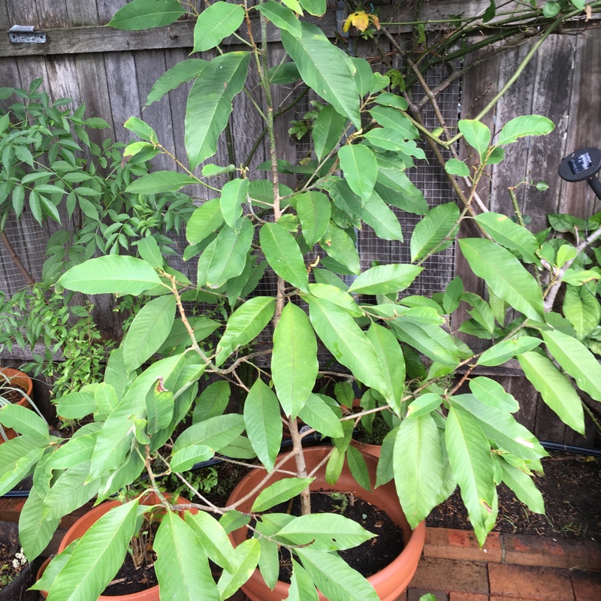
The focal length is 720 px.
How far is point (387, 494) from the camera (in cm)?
173.8
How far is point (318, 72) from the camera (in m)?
1.252
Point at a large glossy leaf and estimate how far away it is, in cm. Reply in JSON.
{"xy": [472, 469], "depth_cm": 126.1}
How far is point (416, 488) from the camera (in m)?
1.311
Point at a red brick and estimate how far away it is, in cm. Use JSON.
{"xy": [544, 551], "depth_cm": 182.2}
